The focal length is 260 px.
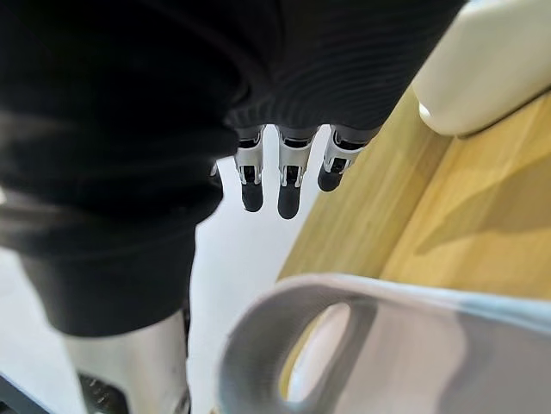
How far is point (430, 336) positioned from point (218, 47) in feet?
0.310

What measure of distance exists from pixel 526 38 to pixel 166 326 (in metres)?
0.216

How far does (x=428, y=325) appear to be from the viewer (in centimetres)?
8.3

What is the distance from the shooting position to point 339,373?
0.110 m

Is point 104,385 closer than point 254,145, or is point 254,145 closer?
point 104,385

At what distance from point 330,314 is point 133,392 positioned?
9.8 cm

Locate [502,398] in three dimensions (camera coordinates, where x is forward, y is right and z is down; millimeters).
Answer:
(59, 55, 42)

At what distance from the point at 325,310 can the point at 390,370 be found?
41mm

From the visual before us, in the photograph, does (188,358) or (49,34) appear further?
(188,358)

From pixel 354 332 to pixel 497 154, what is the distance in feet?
0.479

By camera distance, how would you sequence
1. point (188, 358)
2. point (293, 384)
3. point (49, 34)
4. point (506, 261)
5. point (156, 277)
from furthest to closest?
point (188, 358) → point (293, 384) → point (506, 261) → point (156, 277) → point (49, 34)

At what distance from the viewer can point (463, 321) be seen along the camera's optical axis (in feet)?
0.249

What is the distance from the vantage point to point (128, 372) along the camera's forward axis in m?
0.063

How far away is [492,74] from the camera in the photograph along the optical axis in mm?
155

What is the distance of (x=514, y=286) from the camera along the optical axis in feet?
0.270

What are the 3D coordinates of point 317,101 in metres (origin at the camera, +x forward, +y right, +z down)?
(0.064, 0.012, -0.029)

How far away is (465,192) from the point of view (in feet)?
0.389

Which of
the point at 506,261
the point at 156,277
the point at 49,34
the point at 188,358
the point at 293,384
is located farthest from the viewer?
the point at 188,358

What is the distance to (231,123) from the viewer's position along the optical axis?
0.207 ft

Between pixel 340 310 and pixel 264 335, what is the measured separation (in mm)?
43

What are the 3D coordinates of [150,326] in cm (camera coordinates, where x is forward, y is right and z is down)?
(6.1, -2.8, 2.5)

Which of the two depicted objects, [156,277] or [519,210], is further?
[519,210]

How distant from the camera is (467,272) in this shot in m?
0.100
